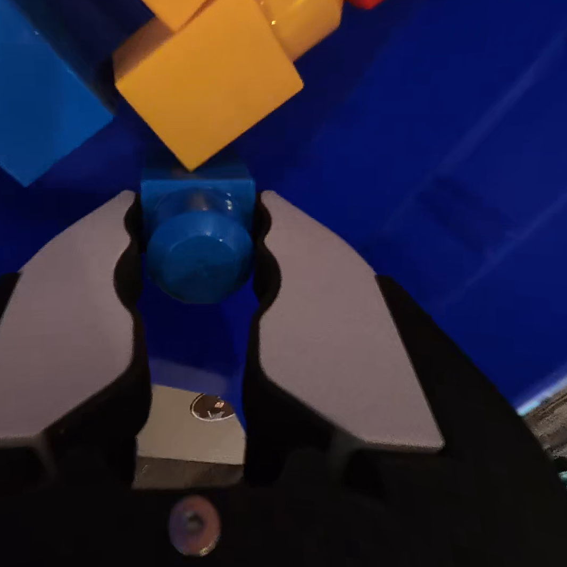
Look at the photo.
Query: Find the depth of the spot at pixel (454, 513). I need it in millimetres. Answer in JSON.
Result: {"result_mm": 63}
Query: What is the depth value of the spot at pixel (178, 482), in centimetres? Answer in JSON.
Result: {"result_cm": 147.7}
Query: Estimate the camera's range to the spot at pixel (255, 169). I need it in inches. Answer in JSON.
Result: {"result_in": 6.2}
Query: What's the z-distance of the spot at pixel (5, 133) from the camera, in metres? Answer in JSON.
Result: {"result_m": 0.088}
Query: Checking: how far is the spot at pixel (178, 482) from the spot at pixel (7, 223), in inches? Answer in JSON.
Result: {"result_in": 60.2}
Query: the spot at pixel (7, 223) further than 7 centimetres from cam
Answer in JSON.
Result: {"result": true}
